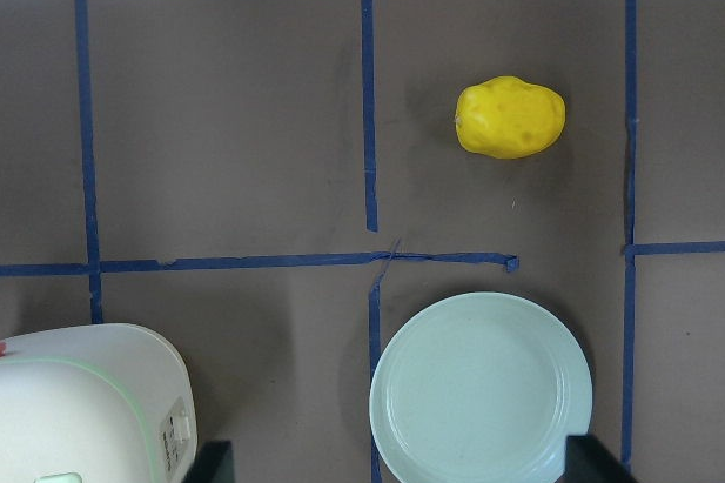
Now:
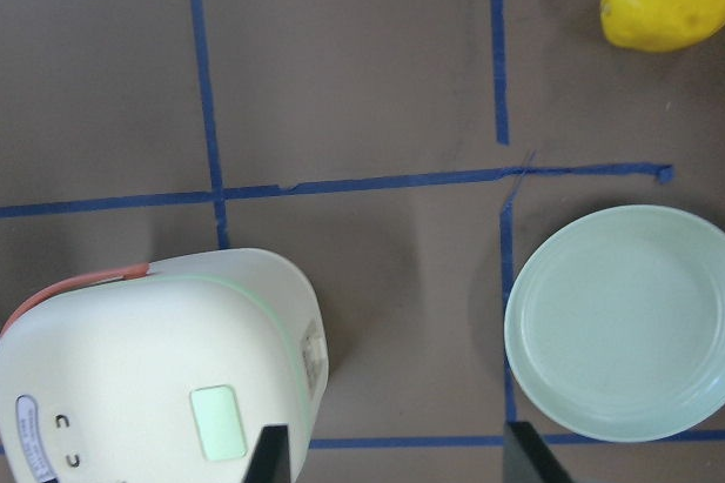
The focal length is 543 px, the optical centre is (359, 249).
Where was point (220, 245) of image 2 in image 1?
[92, 318]
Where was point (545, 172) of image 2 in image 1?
[410, 258]
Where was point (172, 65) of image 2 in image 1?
[53, 138]
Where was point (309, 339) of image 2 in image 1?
[173, 419]
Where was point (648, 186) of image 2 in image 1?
[497, 274]
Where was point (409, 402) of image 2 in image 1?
[280, 477]
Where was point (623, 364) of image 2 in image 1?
[478, 437]
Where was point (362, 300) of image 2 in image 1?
[236, 375]
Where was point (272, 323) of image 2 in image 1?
[127, 408]
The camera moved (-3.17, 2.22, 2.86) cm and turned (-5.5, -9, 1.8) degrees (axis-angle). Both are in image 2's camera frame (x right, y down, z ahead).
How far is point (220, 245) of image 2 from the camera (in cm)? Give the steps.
Match in image 1: (92, 318)
Lens distortion: small
Without the rotation = (92, 318) rotated by (5.5, 9, -1.8) degrees = (194, 269)
Disparity in x = 194 - 220 = -26 px
Pixels from centre = 194 - 359 = -165 px
Depth = (focal length × move right - pixels from centre × move ahead) / disparity = (543 × (-3.17) - (-165) × 2.86) / (-26) = (-1721.31 - (-471.9)) / (-26) = -1249.41 / (-26) = 48.1 cm
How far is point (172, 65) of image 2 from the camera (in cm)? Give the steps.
Match in image 1: (53, 138)
Lens distortion: small
Without the rotation = (53, 138) rotated by (5.5, 9, -1.8) degrees = (148, 101)
Disparity in y = 101 - 65 = 36 px
Pixels from centre = 101 - 249 = -148 px
Depth = (focal length × move down - pixels from centre × move ahead) / disparity = (543 × 2.22 - (-148) × 2.86) / 36 = (1205.46 - (-423.28)) / 36 = 1628.74 / 36 = 45.2 cm
